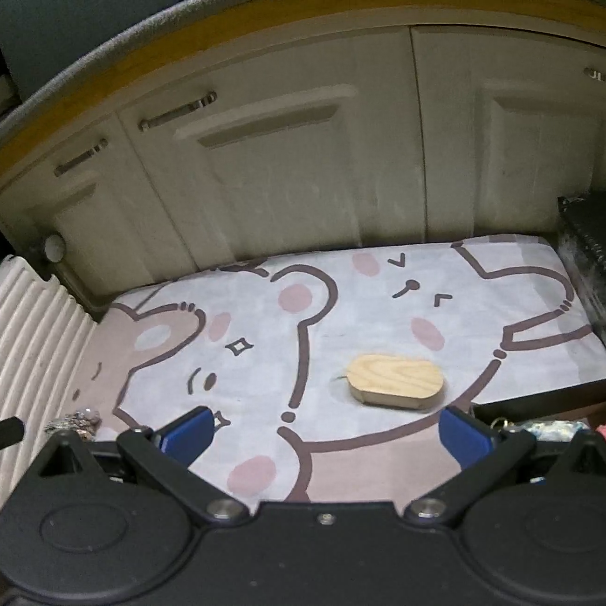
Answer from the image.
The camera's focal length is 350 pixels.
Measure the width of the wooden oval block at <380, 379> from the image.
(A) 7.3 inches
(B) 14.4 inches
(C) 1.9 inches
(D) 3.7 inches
C
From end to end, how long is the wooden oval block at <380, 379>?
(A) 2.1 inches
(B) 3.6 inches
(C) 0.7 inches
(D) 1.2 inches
B
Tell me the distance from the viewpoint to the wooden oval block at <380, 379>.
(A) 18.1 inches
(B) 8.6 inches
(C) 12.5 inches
C
